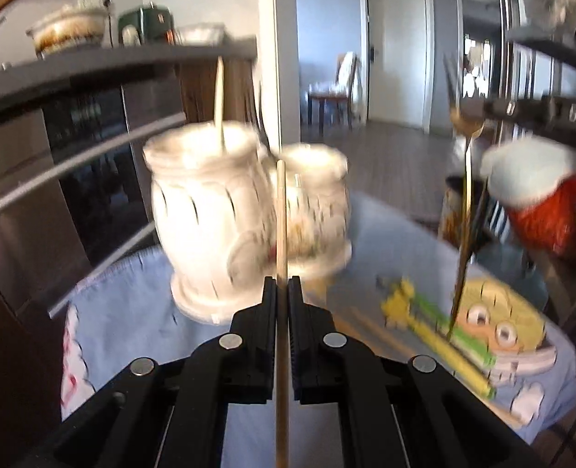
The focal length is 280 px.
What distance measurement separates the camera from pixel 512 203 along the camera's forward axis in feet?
1.395

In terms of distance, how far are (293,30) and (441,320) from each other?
122.5 cm

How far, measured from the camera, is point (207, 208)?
17.2 centimetres

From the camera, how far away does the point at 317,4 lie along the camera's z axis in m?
2.678

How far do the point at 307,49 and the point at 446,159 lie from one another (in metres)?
2.198

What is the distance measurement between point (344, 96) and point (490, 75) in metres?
2.413

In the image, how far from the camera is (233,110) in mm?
908

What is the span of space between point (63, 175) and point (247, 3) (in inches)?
35.87

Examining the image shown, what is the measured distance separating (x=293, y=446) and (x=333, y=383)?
0.415ft

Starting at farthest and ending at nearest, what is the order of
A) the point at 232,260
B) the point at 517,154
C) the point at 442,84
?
the point at 442,84 > the point at 517,154 > the point at 232,260

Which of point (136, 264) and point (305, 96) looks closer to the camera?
point (136, 264)

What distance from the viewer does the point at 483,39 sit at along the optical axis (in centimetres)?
254.5

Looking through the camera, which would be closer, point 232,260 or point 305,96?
point 232,260

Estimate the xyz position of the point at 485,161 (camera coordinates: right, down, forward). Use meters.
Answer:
(0.482, -0.168, 0.552)

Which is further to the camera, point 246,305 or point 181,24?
point 181,24

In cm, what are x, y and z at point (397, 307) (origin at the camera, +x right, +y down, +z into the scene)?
(10.3, 7.0, 24.7)

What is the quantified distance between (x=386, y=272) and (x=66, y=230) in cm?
52.4

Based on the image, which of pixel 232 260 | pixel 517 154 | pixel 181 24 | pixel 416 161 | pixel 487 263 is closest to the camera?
pixel 232 260

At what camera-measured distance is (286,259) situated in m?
0.138

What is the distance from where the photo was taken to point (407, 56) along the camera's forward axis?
112.15 inches

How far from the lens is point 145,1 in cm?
86.6

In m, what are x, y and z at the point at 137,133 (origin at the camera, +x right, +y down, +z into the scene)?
(-0.304, -0.201, 0.490)

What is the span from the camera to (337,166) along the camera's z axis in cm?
23.2
